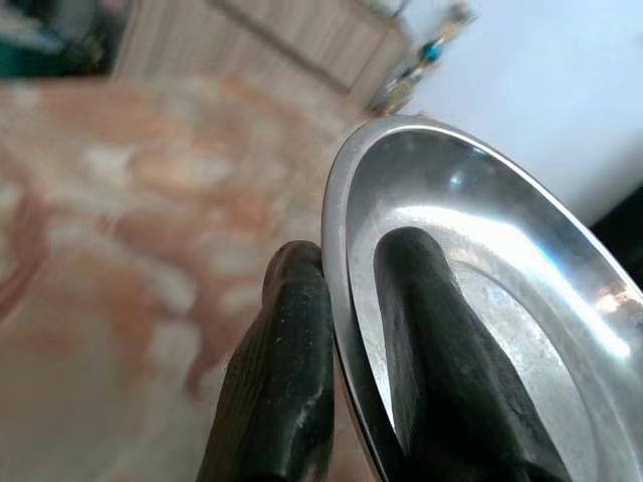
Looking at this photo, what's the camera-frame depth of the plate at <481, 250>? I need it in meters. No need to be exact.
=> Around 0.19 m
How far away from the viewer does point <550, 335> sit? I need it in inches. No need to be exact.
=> Around 7 in
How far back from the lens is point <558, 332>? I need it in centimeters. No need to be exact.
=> Around 19 cm
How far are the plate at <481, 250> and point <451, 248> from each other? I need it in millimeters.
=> Around 18 mm
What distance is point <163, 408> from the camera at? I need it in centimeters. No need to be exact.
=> Around 16 cm
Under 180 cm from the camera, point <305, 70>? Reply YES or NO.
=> YES
